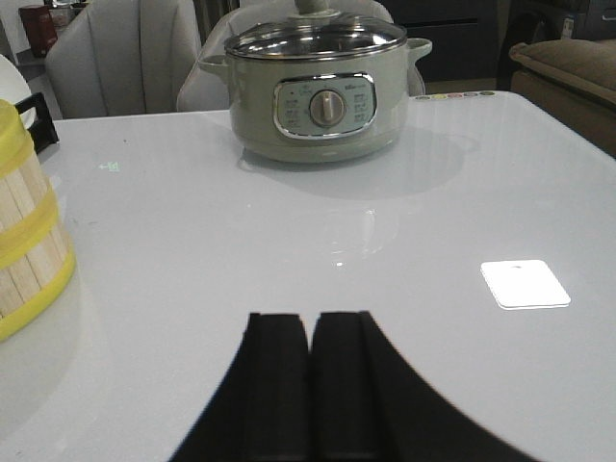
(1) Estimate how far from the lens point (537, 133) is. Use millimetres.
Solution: Approximately 671 millimetres.
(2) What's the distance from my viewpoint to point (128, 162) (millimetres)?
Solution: Approximately 670 millimetres.
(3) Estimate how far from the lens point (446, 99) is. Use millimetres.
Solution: Approximately 828 millimetres.
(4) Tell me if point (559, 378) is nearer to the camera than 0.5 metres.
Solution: Yep.
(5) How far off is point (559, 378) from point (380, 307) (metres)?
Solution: Approximately 0.125 metres.
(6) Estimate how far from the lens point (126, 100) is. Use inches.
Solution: Approximately 57.9 inches.
